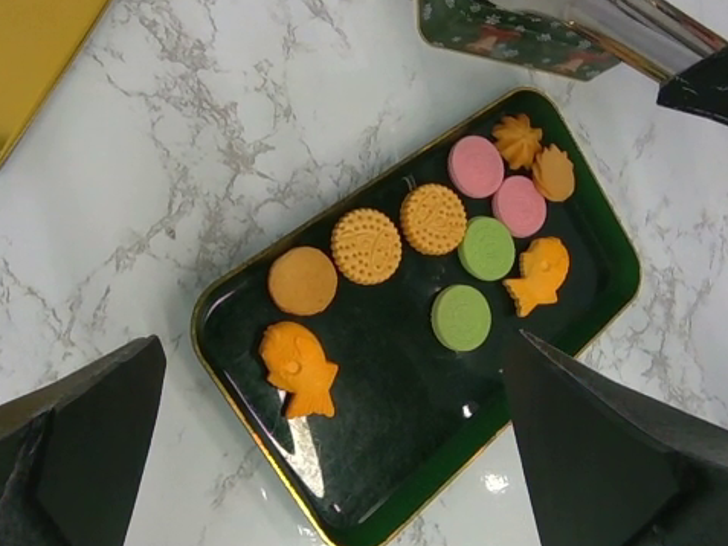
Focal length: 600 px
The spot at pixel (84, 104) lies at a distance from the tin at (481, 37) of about 10.5 in.
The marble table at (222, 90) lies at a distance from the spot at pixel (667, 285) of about 15.4 in.
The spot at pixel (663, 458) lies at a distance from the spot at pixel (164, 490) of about 11.7 in.
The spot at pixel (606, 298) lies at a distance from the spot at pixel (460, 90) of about 7.6 in.
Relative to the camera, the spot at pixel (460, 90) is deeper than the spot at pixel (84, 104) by 4.5 in.
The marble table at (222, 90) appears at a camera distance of 14.2 in.
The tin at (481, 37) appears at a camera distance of 16.6 in.
